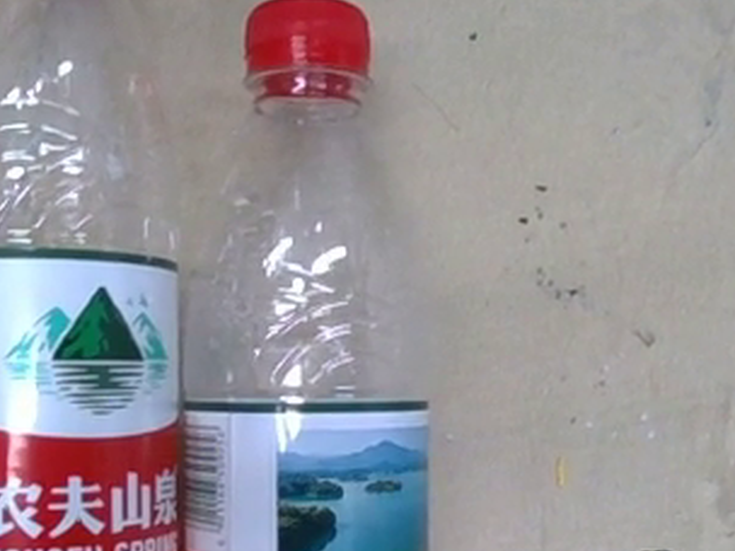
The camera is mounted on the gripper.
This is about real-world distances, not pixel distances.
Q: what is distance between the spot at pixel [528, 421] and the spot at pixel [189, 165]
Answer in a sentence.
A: The Euclidean distance from the spot at pixel [528, 421] to the spot at pixel [189, 165] measures 4.9 inches.
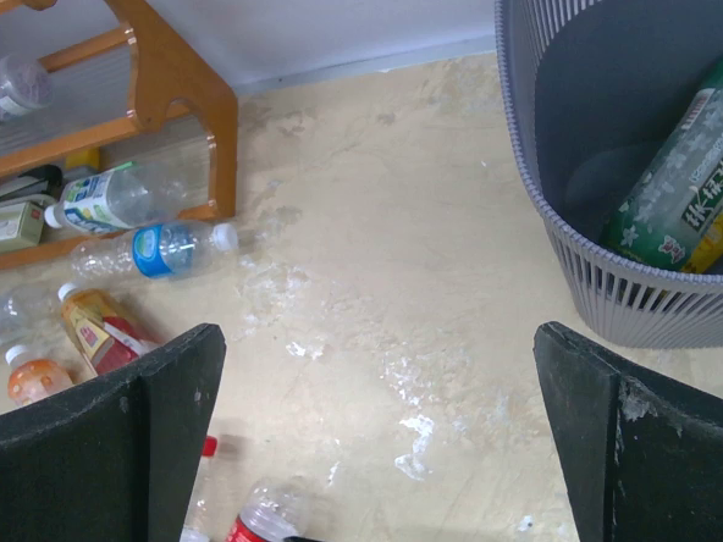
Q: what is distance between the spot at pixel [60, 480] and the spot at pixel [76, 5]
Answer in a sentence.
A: The Euclidean distance from the spot at pixel [60, 480] to the spot at pixel [76, 5] measures 25.2 inches.
